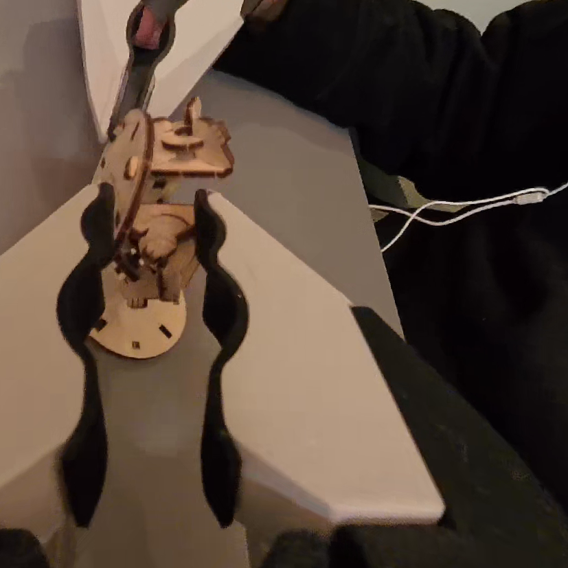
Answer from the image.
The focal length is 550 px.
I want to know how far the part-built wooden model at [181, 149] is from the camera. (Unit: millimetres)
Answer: roughly 159 mm
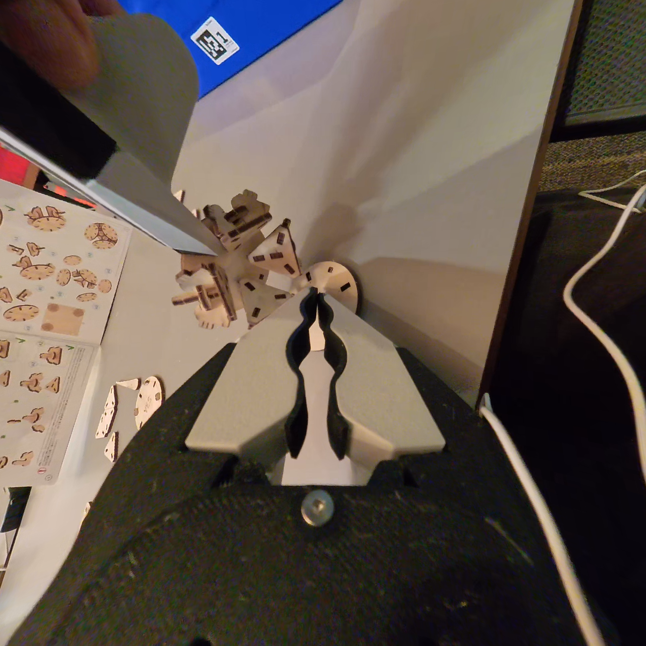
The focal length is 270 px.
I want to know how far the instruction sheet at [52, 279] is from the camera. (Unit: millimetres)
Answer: roughly 354 mm
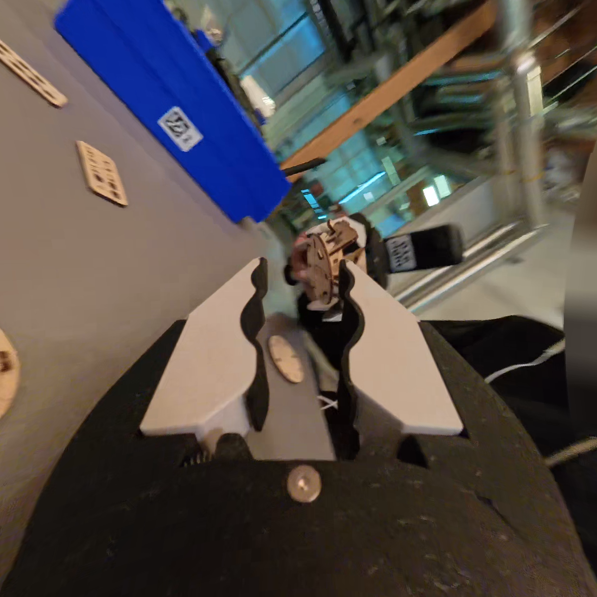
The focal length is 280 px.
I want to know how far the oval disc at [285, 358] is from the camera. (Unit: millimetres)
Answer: roughly 291 mm
